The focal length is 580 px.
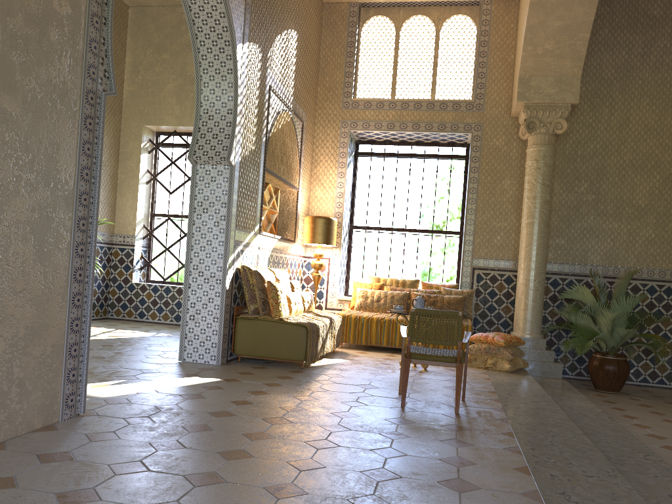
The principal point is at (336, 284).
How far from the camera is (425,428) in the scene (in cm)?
605

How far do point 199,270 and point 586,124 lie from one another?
9.04 m

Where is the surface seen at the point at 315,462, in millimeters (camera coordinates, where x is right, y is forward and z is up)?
(-162, 4699, -1444)

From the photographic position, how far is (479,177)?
1313cm

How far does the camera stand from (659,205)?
40.8 ft

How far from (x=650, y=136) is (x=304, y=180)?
7554 millimetres

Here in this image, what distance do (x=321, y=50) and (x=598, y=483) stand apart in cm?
1186

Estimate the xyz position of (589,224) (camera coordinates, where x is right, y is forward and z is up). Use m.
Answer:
(5.54, 12.70, 1.30)

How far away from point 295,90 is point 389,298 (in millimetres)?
4833

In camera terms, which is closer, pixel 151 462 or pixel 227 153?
pixel 151 462

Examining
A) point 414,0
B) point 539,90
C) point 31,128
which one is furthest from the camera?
point 414,0

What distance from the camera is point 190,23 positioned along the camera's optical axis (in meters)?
8.59

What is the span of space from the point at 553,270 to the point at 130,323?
9.98m

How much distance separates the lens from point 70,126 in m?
5.18

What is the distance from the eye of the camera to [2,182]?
445 cm

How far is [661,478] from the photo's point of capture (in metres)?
5.55

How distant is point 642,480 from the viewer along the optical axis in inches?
215

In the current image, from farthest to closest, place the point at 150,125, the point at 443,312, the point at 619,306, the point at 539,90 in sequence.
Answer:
the point at 150,125 > the point at 539,90 > the point at 619,306 > the point at 443,312

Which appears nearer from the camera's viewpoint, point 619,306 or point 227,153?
point 227,153

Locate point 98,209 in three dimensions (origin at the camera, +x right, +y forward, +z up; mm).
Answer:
(-2294, 5603, 728)

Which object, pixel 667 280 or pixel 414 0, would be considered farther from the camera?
pixel 414 0

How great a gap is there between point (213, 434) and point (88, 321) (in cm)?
165

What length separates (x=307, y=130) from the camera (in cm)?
1323
